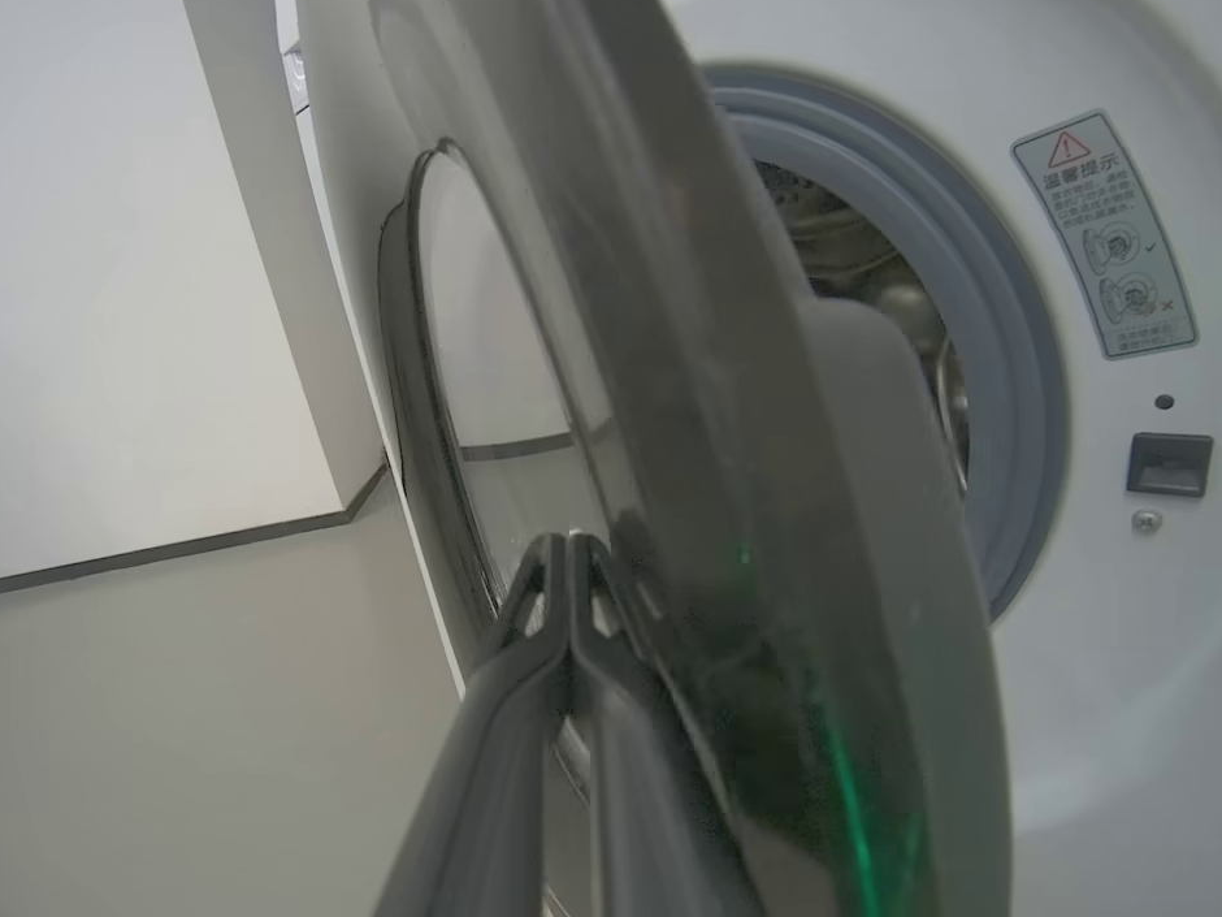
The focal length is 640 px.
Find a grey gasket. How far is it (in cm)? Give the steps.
Pixel: (1017, 372)
Opposite edges: (817, 81), (1052, 519)
Apparent span = √((1052 - 817)² + (519 - 81)²) = 497 px
Physical span ≈ 17.4 cm
Depth = focal length · physical span / apparent span = 640 · 17.4 / 497 = 22.4 cm
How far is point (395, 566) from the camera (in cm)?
130.1
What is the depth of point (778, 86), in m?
0.229
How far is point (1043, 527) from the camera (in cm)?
22.5
